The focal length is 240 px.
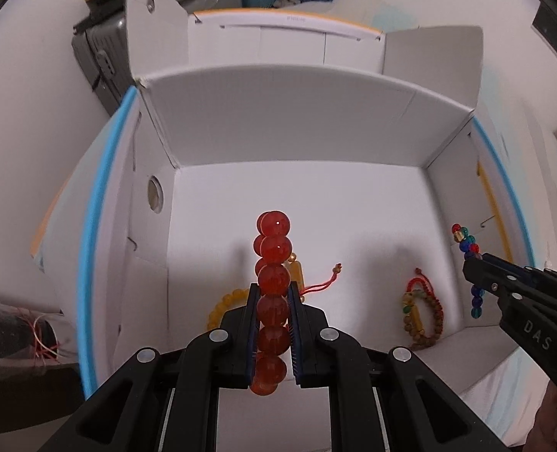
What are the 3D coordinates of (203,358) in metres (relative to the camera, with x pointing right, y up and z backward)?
(-0.022, -0.040, -0.060)

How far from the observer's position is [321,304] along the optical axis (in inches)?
8.02

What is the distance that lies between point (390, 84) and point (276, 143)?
12.7 centimetres

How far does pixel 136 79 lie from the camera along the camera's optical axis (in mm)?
131

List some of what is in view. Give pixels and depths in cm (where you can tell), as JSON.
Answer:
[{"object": "brown wooden-bead bracelet", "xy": [422, 317]}, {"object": "grey suitcase", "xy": [98, 56]}, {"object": "open white box", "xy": [294, 118], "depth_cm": 19.9}]

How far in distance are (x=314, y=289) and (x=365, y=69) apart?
0.39 metres

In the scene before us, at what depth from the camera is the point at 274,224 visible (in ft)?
0.42

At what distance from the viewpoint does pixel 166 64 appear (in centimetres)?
19.3

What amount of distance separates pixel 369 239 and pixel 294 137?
0.13 m

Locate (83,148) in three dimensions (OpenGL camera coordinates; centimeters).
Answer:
(-60.0, 24.8, -51.7)

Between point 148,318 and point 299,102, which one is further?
point 299,102

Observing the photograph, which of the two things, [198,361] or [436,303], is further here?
[436,303]

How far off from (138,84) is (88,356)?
0.18m

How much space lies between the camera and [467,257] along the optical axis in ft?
0.46

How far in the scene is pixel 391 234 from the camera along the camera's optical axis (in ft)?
0.78

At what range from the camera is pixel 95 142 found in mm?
275

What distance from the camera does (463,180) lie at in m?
0.21

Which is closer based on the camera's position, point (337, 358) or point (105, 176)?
point (337, 358)
